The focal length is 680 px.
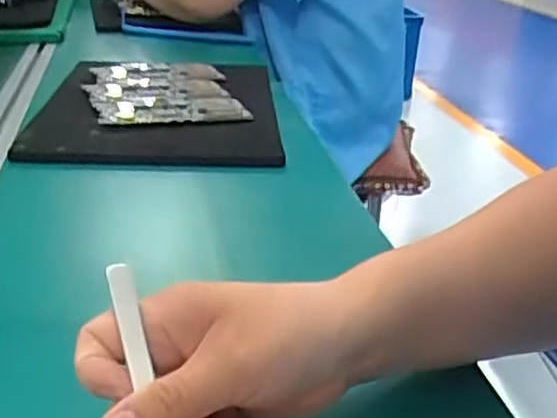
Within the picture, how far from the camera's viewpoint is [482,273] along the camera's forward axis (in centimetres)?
33.6

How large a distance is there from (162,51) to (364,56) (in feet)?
1.114

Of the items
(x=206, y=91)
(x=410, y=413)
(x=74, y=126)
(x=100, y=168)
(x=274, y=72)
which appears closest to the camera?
(x=410, y=413)

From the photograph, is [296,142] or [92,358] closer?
[92,358]

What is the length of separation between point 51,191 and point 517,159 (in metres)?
2.340

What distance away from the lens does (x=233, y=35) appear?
103.8cm

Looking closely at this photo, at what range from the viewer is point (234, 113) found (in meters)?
0.698

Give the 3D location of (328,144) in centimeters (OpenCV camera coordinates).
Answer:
(8.2, -10.7, 114.0)

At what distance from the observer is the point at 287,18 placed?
1.052m

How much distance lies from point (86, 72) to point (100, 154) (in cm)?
23.0

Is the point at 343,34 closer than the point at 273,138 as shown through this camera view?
No

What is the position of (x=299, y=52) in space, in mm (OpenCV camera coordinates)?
(32, -246, 1083)

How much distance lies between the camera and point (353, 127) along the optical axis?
115.8 cm

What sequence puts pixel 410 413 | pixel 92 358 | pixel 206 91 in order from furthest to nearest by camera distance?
pixel 206 91
pixel 410 413
pixel 92 358

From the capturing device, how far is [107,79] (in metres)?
0.756

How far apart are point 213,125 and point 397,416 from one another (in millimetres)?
401

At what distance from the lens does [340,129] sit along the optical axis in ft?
3.753

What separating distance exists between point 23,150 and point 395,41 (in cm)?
76.3

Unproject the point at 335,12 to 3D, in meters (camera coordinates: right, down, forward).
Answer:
(0.088, -0.305, 1.078)

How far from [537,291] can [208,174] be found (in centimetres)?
32.1

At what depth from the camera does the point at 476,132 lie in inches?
105.44

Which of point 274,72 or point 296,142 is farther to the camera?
point 274,72

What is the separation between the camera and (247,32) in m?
1.063
